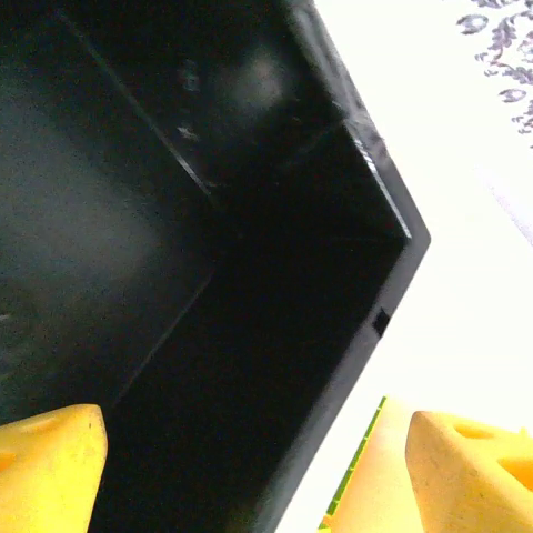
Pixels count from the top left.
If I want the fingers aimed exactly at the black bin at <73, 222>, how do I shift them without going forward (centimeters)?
left 6.0 centimetres / up 2.4 centimetres
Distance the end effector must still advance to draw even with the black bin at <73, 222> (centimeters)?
approximately 6.5 centimetres
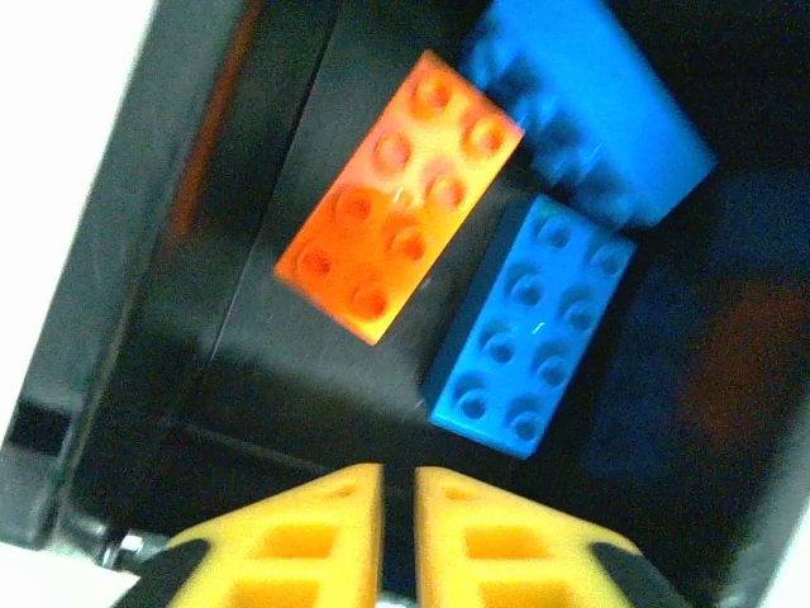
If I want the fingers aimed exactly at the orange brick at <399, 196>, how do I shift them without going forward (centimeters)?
left 0.1 centimetres / up 4.3 centimetres
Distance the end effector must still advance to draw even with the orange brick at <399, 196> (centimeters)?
approximately 5.3 centimetres
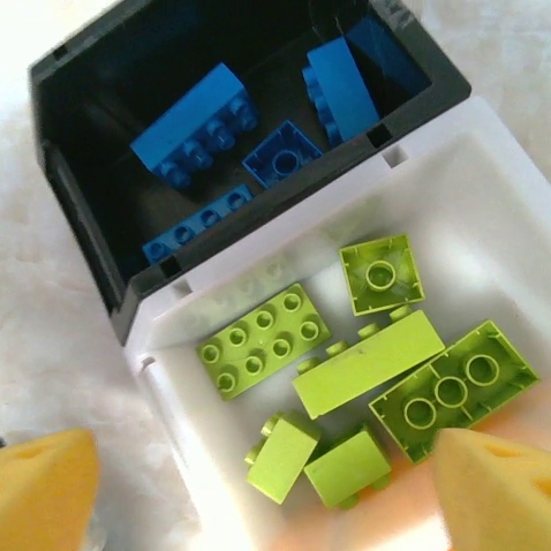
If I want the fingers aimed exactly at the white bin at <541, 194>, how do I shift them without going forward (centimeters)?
right 9.0 centimetres / up 3.4 centimetres
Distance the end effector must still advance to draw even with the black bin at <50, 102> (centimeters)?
approximately 15.8 centimetres
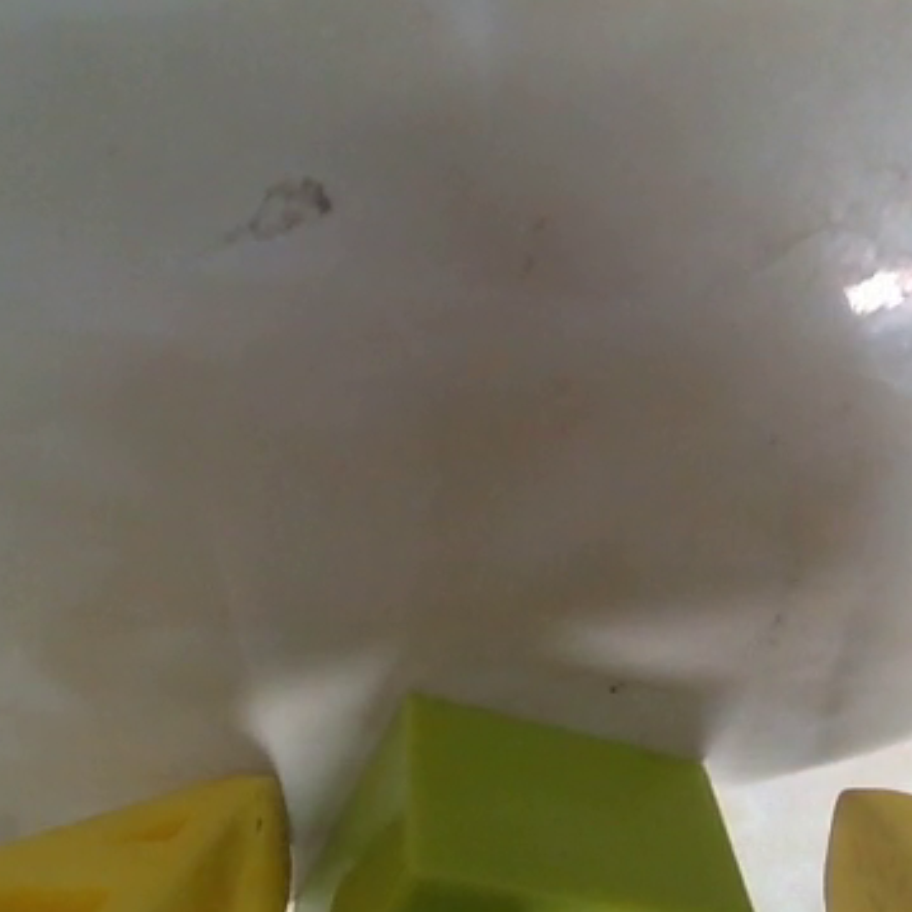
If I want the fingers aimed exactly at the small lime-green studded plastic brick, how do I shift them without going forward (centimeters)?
left 0.4 centimetres / up 1.0 centimetres
